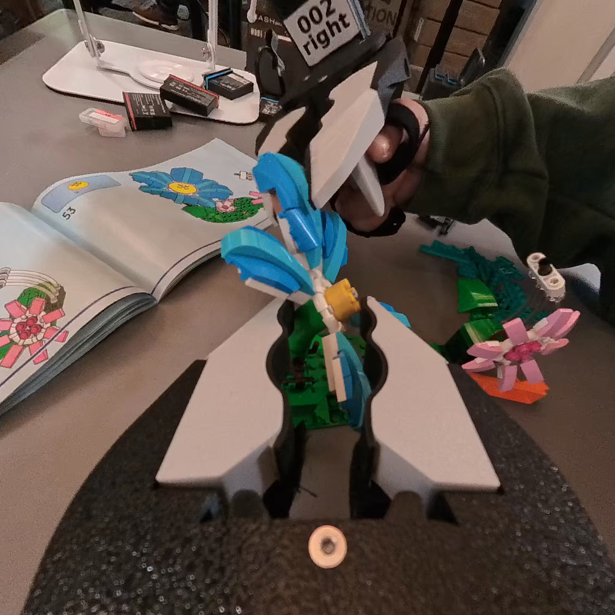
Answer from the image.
- the spot at (244, 29) depth from viewpoint: 112.3 inches
- farther from camera (the spot at (151, 394) vs the spot at (425, 54)): The spot at (425, 54)
- 3D distance between the spot at (244, 29) and the spot at (246, 169): 132.3 inches
- camera range to the spot at (429, 497): 2.3 inches
- the spot at (268, 367) depth value: 3.6 inches
- distance between the spot at (429, 497) and the spot at (268, 367): 2.1 inches
